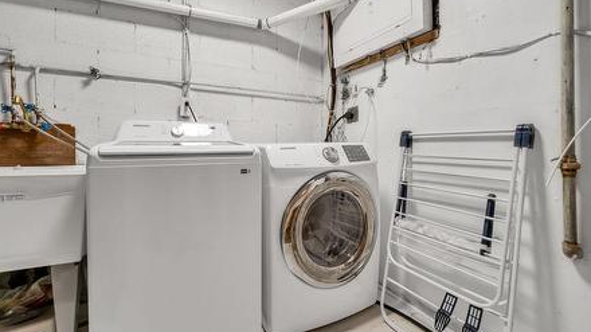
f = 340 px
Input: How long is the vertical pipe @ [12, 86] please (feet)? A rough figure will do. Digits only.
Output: 1
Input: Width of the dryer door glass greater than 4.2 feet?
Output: No.
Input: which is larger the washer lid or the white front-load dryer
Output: white front-load dryer
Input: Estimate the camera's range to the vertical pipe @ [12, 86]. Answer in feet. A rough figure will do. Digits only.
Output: 5
